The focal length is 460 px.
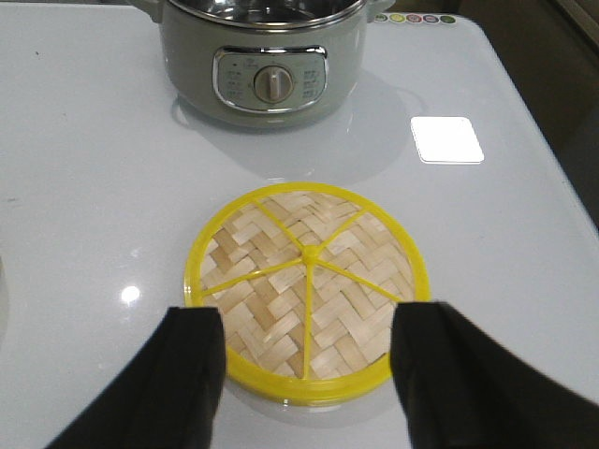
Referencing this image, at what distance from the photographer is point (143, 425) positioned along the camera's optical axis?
73 millimetres

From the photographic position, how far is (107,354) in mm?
376

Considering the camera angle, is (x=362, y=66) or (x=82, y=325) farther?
(x=362, y=66)

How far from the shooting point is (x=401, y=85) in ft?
2.090

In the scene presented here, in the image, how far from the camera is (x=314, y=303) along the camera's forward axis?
379 mm

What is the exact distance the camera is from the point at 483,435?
0.073 metres

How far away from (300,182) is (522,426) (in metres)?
0.422

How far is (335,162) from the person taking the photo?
1.757ft

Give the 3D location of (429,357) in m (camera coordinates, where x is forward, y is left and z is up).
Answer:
(0.090, -0.026, -0.028)

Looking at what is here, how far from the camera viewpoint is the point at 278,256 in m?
0.404

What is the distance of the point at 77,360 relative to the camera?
14.65 inches

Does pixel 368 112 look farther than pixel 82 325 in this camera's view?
Yes

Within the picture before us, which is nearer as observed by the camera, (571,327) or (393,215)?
(571,327)

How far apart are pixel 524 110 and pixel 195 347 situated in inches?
25.20

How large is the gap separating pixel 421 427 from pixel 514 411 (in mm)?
21

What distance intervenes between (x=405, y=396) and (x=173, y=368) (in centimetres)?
4.8

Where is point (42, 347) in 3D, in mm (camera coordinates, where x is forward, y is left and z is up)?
(377, 206, -108)

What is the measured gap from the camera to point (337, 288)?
1.275ft

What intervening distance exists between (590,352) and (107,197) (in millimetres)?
479

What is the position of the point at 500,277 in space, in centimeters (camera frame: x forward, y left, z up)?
(45.1, -19.8, -6.2)

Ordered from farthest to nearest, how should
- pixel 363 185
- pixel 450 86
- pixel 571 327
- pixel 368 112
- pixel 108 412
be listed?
pixel 450 86 → pixel 368 112 → pixel 363 185 → pixel 571 327 → pixel 108 412

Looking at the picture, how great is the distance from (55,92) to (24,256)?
246 mm

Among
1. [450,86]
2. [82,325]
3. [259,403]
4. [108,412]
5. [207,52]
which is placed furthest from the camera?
[450,86]
